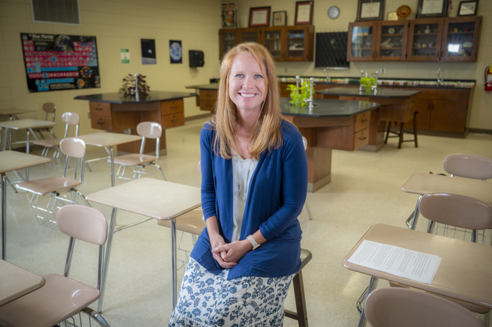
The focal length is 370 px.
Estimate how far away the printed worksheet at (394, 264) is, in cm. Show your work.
Edges: (355, 250), (437, 271)
Real size ≈ 31.5 cm
Size in pixels = √((437 - 355)² + (271 - 250)²) = 85 px
Depth = focal length · real size / size in pixels = 370 · 31.5 / 85 = 137.1 cm
